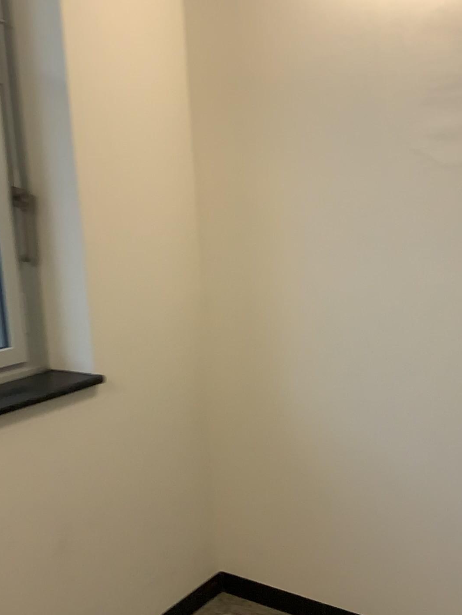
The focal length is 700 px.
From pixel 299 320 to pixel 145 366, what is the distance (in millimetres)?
595

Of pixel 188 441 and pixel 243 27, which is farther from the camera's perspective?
pixel 188 441

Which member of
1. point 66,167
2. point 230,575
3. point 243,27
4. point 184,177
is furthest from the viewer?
point 230,575

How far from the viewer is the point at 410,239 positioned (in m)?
2.28

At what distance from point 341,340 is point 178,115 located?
1.07 meters

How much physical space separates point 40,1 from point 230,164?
852 millimetres

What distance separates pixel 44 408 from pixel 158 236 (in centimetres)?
81

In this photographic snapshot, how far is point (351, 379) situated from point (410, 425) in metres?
0.25

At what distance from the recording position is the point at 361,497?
2.52 m

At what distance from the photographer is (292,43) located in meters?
2.42

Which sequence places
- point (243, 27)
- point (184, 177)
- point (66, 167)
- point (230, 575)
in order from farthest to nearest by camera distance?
point (230, 575) → point (184, 177) → point (243, 27) → point (66, 167)

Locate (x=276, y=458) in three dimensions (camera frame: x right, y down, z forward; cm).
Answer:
(18, 59, 272)

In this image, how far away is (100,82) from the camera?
232 cm

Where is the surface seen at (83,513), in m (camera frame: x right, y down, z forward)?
(-0.50, 0.70, 2.32)

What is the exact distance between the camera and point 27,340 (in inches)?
93.6

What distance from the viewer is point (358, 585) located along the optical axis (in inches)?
102

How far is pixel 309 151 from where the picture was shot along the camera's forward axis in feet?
8.01

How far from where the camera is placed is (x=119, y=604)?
2.50 metres

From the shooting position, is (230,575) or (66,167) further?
(230,575)

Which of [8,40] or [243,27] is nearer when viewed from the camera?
[8,40]

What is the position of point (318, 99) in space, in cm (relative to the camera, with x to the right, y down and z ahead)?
(30, -71, 239)

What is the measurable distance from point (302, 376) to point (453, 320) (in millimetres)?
603

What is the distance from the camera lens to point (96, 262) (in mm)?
2335
